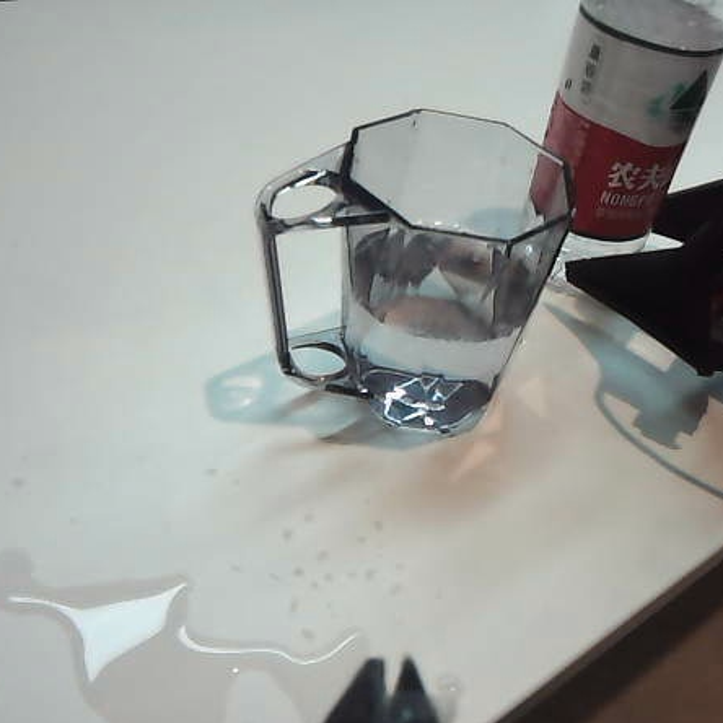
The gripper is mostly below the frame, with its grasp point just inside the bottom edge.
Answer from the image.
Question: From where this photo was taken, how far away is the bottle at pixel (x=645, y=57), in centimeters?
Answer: 30.3cm

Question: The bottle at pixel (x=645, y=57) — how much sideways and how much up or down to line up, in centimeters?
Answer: right by 8.2cm, then up by 5.2cm

